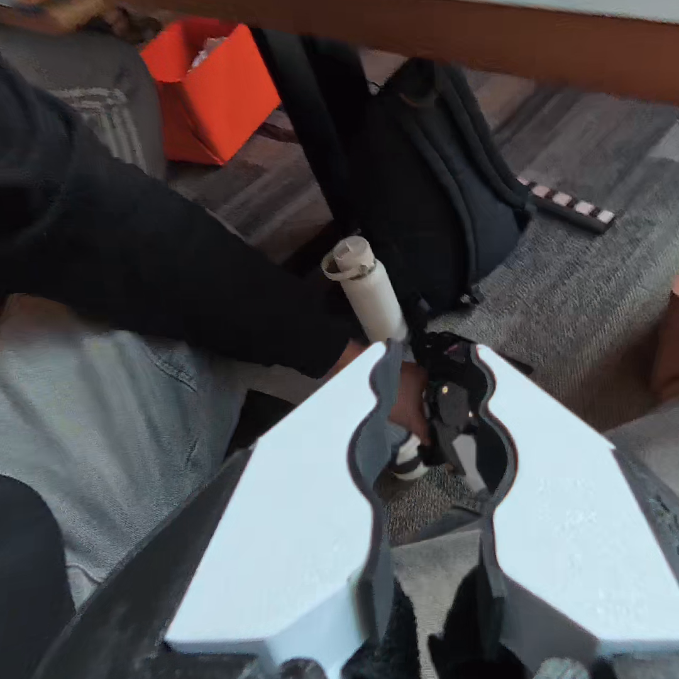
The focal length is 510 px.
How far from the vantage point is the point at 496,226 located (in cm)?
108.3

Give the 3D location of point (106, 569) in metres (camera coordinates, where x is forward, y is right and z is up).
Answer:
(0.324, -0.134, -0.142)

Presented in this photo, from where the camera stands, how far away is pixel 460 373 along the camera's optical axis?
447 mm

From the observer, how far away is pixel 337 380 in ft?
0.380

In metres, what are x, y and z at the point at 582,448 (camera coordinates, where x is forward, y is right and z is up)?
(0.085, 0.046, -0.021)

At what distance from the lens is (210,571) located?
7.3 cm

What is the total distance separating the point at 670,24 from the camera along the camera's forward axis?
0.625 feet

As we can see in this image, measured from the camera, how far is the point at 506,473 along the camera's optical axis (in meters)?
0.084

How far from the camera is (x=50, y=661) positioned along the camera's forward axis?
0.065 metres

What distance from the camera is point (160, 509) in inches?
13.77

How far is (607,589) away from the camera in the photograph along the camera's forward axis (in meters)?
0.059

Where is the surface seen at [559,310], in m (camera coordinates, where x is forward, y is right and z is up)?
(1.023, 0.478, 0.056)
